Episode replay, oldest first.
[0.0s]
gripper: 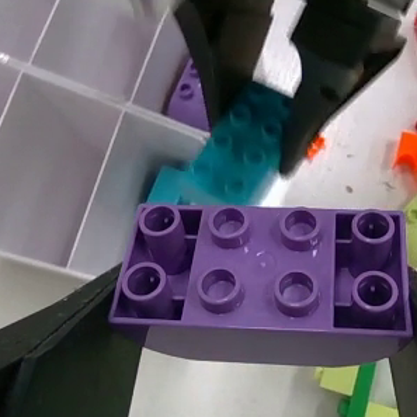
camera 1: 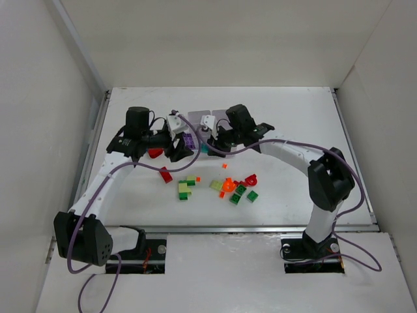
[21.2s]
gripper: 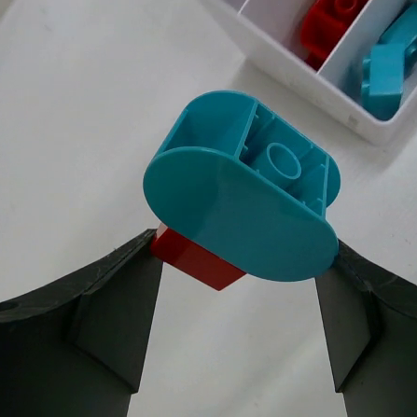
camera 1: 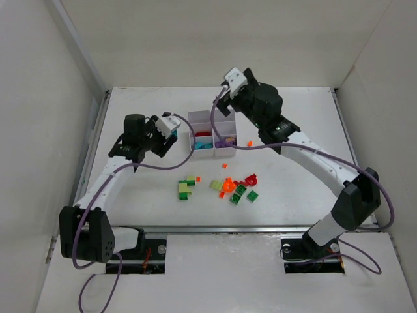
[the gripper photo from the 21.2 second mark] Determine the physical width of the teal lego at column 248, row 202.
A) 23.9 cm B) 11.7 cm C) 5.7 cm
C)
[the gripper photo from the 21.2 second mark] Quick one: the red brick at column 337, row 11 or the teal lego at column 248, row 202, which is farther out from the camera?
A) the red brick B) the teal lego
A)
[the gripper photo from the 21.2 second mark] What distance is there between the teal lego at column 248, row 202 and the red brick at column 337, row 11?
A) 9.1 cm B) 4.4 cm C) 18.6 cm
C)
